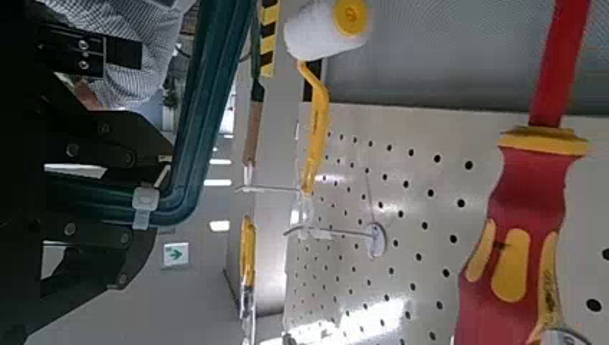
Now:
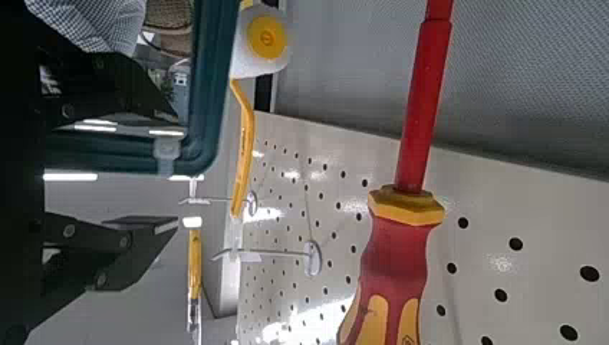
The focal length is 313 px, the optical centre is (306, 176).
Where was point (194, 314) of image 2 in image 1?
[248, 300]
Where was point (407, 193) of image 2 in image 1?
[547, 127]
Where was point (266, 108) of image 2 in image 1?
hidden
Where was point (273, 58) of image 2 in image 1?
[355, 33]
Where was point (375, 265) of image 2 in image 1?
[511, 199]
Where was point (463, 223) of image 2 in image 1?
hidden
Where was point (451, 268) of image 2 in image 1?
hidden
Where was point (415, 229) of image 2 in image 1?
[561, 159]
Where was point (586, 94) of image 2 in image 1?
out of view
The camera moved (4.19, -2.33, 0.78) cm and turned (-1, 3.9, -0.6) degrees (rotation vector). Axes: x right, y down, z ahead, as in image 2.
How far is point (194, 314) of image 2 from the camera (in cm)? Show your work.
In image 1: (248, 300)
Lens distortion: small
Corrected for the turn = (248, 300) rotated by (1, -3.9, 0.6) degrees = (225, 295)
Disparity in x = 225 - 194 = 31 px
Pixels from centre = 225 - 306 = -81 px
Depth = (focal length * move right - pixels from centre * move ahead) / disparity = (313 * 4.19 - (-81) * 0.78) / 31 = (1311.47 - (-63.18)) / 31 = 1374.65 / 31 = 44.3 cm
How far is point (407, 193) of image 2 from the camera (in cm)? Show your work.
In image 1: (547, 127)
Lens distortion: small
Corrected for the turn = (547, 127) rotated by (1, -3.9, 0.6) degrees = (516, 126)
Disparity in x = 516 - 407 = 109 px
Pixels from centre = 516 - 306 = 210 px
Depth = (focal length * move right - pixels from centre * move ahead) / disparity = (313 * 4.19 - 210 * 0.78) / 109 = (1311.47 - 163.8) / 109 = 1147.67 / 109 = 10.5 cm
